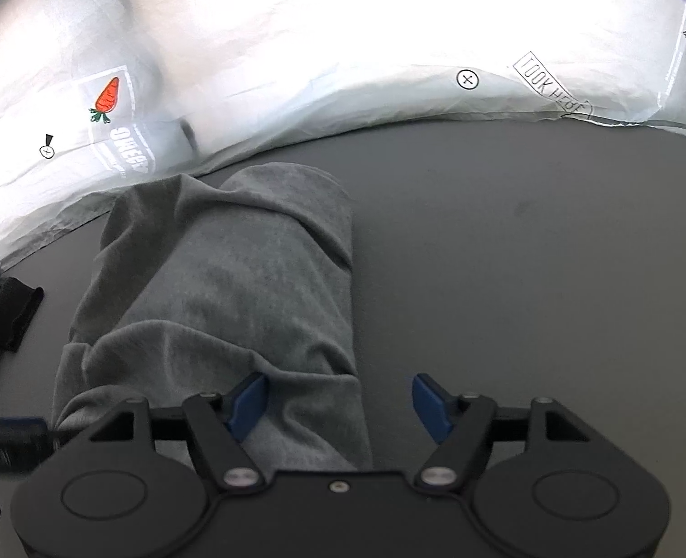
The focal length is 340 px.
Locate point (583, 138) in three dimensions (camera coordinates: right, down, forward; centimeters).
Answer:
(29.1, -17.7, 31.2)

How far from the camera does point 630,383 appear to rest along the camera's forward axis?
137 millimetres

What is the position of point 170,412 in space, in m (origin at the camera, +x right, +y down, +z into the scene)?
(-0.050, 0.038, 0.084)

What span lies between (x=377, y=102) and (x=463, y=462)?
42.5 centimetres

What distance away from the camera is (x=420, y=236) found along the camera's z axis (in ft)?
0.80

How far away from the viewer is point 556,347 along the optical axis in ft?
0.54

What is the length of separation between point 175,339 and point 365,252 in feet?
0.50

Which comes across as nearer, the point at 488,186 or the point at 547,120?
the point at 488,186

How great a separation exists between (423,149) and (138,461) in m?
0.37

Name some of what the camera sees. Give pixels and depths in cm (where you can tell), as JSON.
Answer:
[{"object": "white printed sheet", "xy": [290, 73], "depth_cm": 36.1}, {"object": "dark grey table", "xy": [494, 277], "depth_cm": 20.6}, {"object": "grey garment", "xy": [254, 299]}]

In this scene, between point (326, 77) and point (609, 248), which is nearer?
point (609, 248)

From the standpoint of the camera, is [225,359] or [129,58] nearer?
[225,359]

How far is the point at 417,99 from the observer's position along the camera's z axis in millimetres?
379

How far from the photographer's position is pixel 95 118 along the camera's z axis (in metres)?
0.35

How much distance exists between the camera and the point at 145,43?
0.28 metres

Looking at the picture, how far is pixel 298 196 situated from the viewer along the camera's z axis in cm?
21.2

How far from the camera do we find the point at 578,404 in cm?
14.3

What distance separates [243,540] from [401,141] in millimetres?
394
